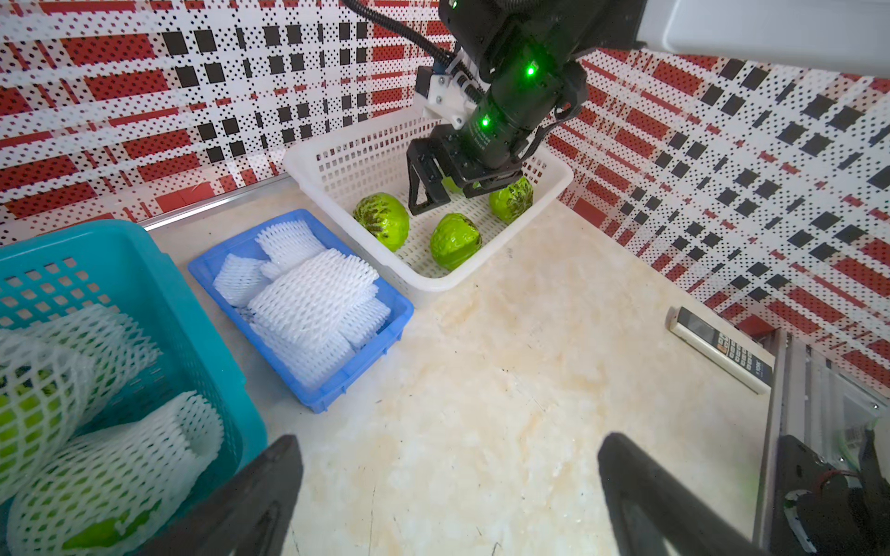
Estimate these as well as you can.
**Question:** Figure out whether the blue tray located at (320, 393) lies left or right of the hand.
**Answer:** left

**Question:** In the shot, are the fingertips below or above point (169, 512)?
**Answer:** above

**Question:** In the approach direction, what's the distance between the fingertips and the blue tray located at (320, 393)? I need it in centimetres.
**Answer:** 13.1

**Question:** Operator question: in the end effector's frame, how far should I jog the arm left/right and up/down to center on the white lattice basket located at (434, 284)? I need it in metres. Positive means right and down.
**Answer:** (-0.015, 0.055)

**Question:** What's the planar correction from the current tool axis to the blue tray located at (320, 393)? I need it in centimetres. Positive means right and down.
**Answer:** (-10.9, 11.5)

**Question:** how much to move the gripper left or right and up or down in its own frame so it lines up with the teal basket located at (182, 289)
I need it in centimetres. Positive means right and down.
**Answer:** (-21.0, 3.3)

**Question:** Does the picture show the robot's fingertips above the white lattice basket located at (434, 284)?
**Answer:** no

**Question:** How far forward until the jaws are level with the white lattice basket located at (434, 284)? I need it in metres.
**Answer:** 0.201

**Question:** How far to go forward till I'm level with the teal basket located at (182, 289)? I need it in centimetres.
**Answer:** 15.2

